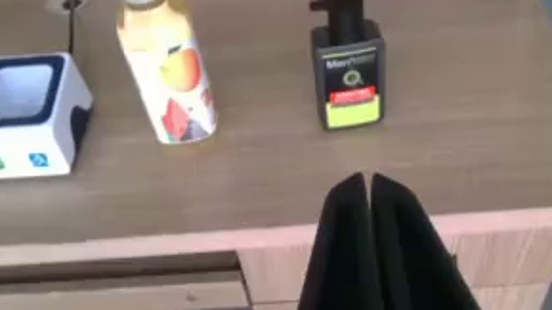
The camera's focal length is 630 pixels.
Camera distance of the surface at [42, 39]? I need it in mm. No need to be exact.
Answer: 787 mm
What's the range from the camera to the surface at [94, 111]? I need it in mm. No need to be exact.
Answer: 689 mm
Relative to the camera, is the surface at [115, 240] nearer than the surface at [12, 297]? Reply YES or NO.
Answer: YES
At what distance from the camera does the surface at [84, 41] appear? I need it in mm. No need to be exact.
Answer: 776 mm
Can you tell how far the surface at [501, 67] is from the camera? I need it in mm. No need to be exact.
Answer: 674 mm
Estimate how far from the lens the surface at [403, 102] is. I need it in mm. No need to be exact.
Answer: 651 mm
